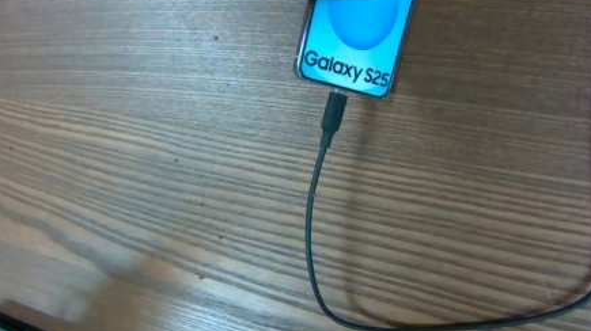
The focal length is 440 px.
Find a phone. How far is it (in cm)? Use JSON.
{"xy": [355, 23], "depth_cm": 27.3}
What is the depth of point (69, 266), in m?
0.43
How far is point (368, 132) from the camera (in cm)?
29.9
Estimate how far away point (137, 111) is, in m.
0.38
